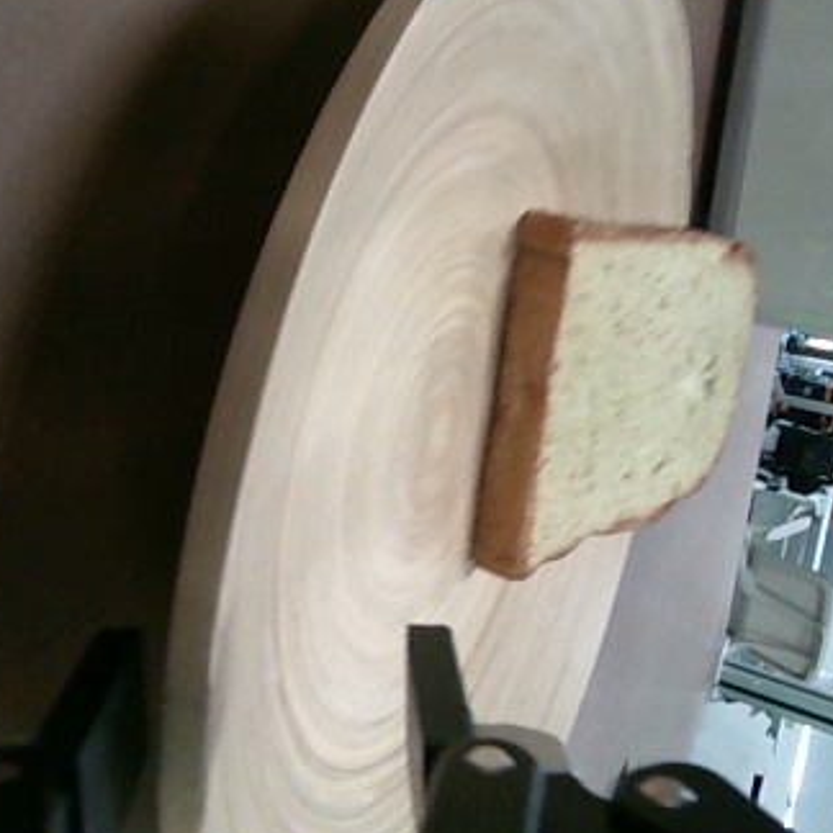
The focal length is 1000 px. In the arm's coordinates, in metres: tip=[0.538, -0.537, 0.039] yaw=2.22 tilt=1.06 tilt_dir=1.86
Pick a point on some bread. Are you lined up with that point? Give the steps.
Bread: pixel (626, 317)
Where the gripper would land if lowered straight down: (233, 661)
Gap right in the picture ≈ 0.186 m
Gap up in the picture ≈ -0.005 m (as if seen from straight overhead; perspective puts the point's pixel above the landing spot)
Picture right, in the arm's axes = (cos(yaw), sin(yaw)) = (cos(2.22), sin(2.22)) = (-0.605, 0.797)
Picture up, in the arm's axes = (-sin(yaw), cos(yaw)) = (-0.797, -0.605)
Move = gap right × picture right + gap up × picture up = 0.186 × (-0.605, 0.797) + (-0.005) × (-0.797, -0.605) = (-0.109, 0.151) m
New position = tip + move = (0.538, -0.537) + (-0.109, 0.151) = (0.429, -0.386) m
Distance to move = √((-0.109)² + 0.151²) = 0.186 m
Lined up (within 0.02 m)? 0.186 ≥ 0.02, so no
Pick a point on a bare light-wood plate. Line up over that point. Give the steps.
Bare light-wood plate: pixel (518, 80)
Where the gripper would land if lowered straight down: (233, 661)
Gap right in the picture ≈ 0.135 m
Gap up in the picture ≈ 0.075 m
Picture right, in the arm's axes = (cos(yaw), sin(yaw)) = (cos(2.22), sin(2.22)) = (-0.605, 0.797)
Picture up, in the arm's axes = (-sin(yaw), cos(yaw)) = (-0.797, -0.605)
Move = gap right × picture right + gap up × picture up = 0.135 × (-0.605, 0.797) + 0.075 × (-0.797, -0.605) = (-0.141, 0.062) m
New position = tip + move = (0.538, -0.537) + (-0.141, 0.062) = (0.397, -0.475) m
Distance to move = √((-0.141)² + 0.062²) = 0.154 m
Lined up before moving (within 0.02 m)? 0.154 ≥ 0.02, so no
